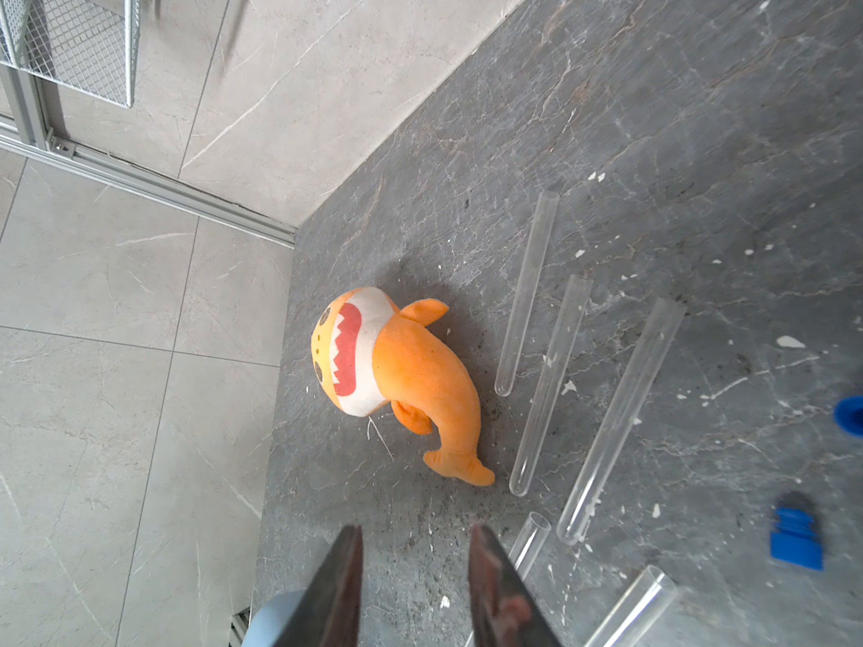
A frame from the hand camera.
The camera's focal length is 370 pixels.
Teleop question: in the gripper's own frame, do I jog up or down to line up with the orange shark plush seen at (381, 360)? down
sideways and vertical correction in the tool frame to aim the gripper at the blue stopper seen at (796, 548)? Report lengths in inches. right 6.2 inches and down 2.2 inches
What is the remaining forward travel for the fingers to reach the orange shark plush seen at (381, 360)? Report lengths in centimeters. approximately 20.9 centimeters
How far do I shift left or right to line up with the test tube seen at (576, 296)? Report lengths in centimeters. right 10.8 centimeters
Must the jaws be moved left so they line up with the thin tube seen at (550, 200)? no
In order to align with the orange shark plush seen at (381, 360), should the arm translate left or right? left
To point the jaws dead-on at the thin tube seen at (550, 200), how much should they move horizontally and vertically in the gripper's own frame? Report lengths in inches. right 3.9 inches and up 1.7 inches
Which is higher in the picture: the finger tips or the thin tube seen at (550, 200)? the thin tube seen at (550, 200)
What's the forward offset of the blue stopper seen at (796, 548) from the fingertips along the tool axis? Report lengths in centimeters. approximately 3.9 centimeters
